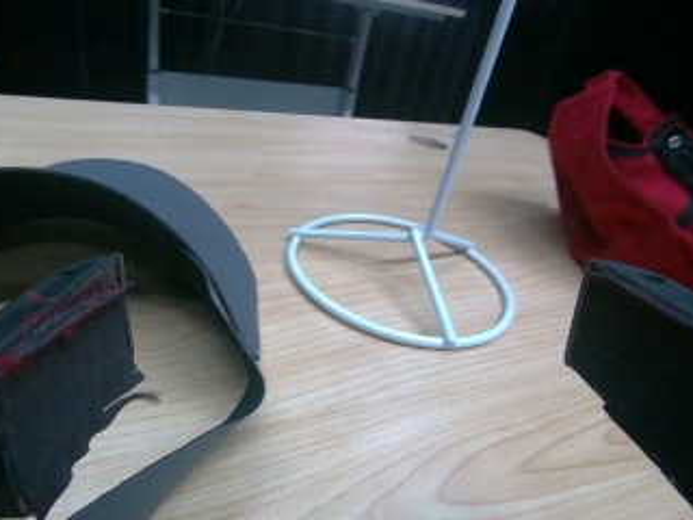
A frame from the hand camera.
### i need the depth for the surface at [354, 94]
Answer in inches.
Approx. 74.5 inches

### Any idea how far the surface at [514, 373] is from the surface at [527, 430]? Answer in inches.
Approx. 1.4 inches

### Is the surface at [299, 37] at a shallower depth than the surface at [490, 109]? Answer yes or no.
No

### Please estimate how far the surface at [299, 37] lies from the surface at [289, 235]. Answer in inches.
Approx. 79.8 inches

### Identify the one closer to the camera: the surface at [289, 235] or the surface at [514, 373].
The surface at [514, 373]

### What depth does the camera see the surface at [527, 430] at? Answer in inches.
Approx. 7.9 inches

